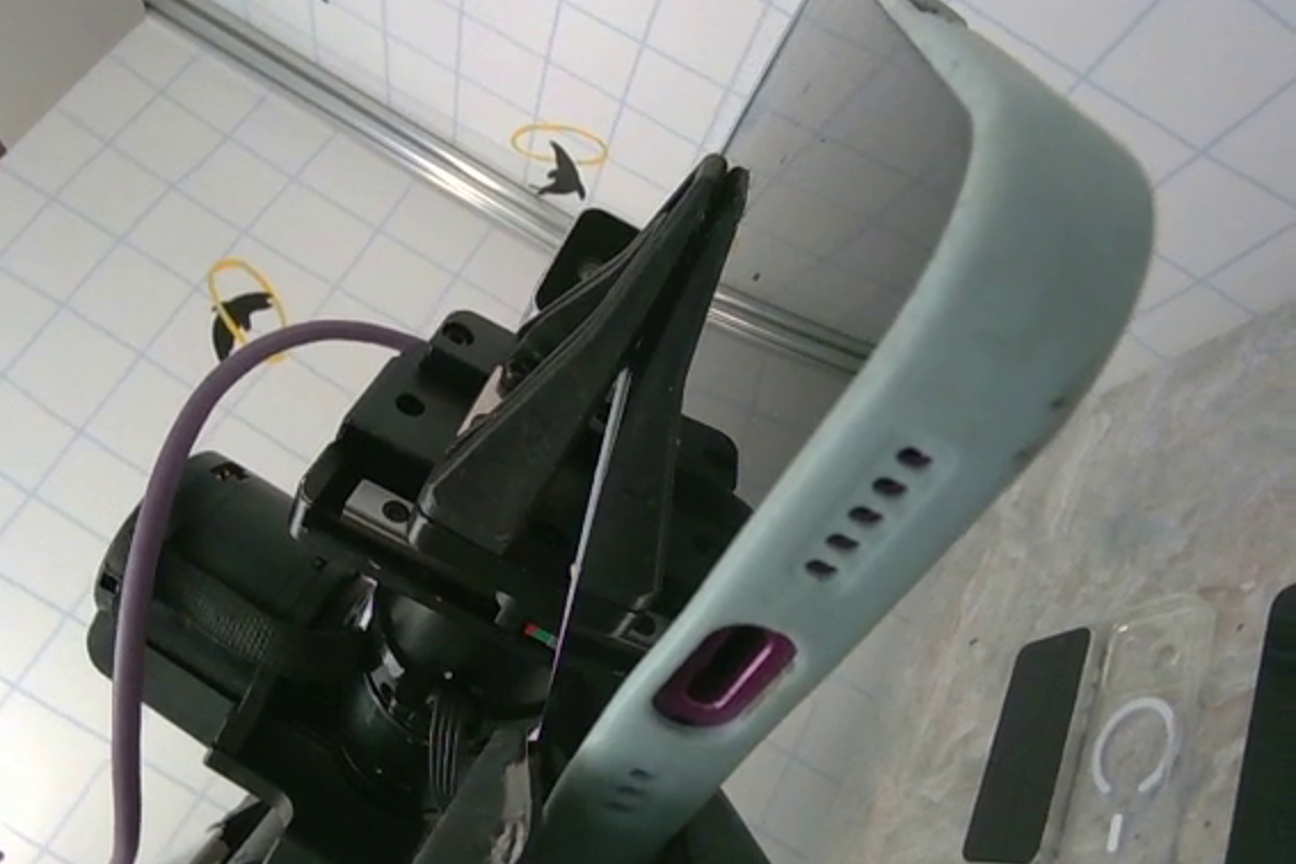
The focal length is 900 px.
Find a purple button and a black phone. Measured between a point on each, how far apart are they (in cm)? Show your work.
Purple button: at (730, 680), depth ~ 6.5 cm
Black phone: at (1027, 748), depth ~ 51.8 cm
Gap in the image plane ~ 29.9 cm
Depth gap = 51.8 - 6.5 = 45.3 cm
Distance = sqrt(gap in the image plane**2 + depth gap**2) = sqrt(29.9**2 + 45.3**2) = 54.3 cm
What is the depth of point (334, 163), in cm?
89.6
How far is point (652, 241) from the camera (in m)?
0.153
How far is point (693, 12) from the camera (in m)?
0.614
